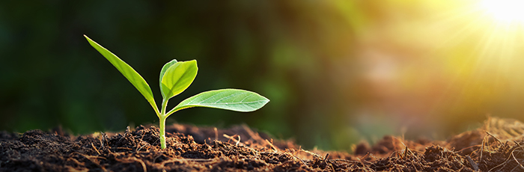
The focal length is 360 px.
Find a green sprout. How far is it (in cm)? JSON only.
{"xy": [178, 84], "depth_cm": 15.4}
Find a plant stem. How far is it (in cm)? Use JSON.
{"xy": [163, 123], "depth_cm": 15.4}
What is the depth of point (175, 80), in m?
0.151
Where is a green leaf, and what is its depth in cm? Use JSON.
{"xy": [224, 100], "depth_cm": 15.6}
